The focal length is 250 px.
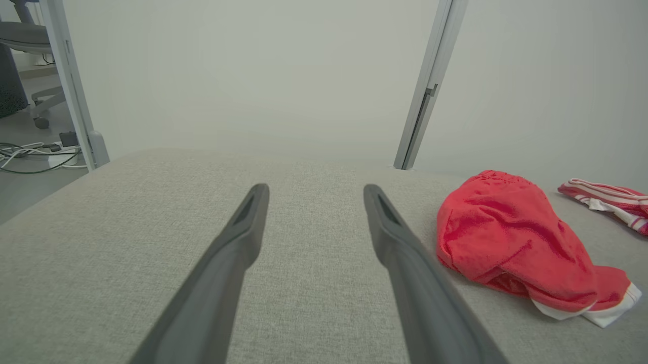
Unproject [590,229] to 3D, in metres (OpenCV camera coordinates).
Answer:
(0.409, 0.082, 0.357)

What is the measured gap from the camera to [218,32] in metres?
0.629

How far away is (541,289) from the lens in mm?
209

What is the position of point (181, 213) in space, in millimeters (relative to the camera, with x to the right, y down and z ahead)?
(-167, 45, 291)

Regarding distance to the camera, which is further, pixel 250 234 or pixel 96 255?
pixel 96 255

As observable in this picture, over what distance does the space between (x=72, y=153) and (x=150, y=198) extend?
3.985ft

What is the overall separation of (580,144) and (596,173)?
0.144 metres

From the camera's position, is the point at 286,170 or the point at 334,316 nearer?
the point at 334,316

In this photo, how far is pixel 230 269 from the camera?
0.067 meters

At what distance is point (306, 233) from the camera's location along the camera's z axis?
280mm

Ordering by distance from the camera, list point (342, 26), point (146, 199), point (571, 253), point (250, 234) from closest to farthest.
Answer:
point (250, 234), point (571, 253), point (146, 199), point (342, 26)

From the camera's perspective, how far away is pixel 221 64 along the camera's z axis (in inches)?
26.29

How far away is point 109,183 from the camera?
1.112 ft

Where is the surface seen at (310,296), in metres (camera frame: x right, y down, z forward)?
(-0.011, 0.106, 0.216)

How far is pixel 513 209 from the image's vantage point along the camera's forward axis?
24.3 cm

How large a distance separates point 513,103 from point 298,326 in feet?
2.663

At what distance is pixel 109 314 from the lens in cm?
18.6

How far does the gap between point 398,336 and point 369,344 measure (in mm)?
26

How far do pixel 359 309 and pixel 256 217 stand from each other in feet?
0.559

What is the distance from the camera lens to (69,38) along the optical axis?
0.643 meters

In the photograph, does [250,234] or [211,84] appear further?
[211,84]

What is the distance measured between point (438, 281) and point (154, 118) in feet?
2.946

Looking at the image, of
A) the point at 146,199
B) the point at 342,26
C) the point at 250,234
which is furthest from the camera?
the point at 342,26
